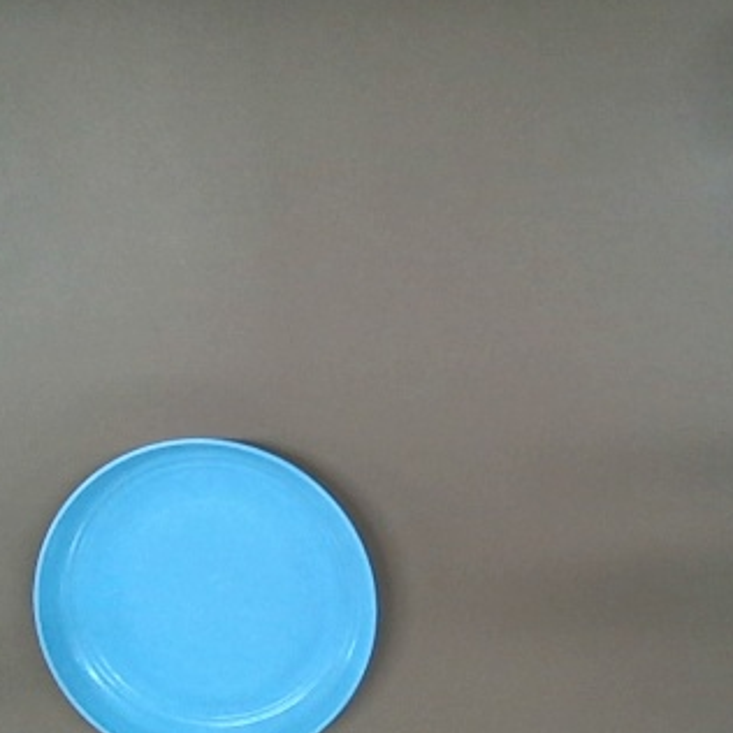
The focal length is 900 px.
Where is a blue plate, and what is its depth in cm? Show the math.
Location: (202, 576)
Edge pixels: (35, 604), (374, 604)
Apparent size = 374 − 35 = 339 px
Real size ≈ 20.2 cm
Depth = focal length × real size / apparent size = 900 × 20.2 / 339 = 53.6 cm
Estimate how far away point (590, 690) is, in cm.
54.2
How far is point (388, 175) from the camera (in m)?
0.501
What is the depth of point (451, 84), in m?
0.492
